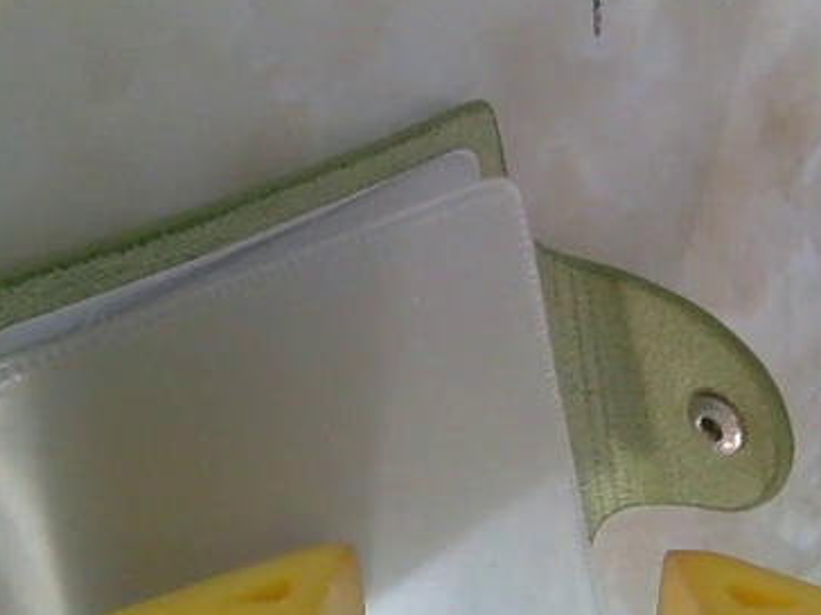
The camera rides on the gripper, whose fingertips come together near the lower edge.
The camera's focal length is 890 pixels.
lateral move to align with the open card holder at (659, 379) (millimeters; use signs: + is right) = 23
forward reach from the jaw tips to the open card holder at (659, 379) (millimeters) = 50
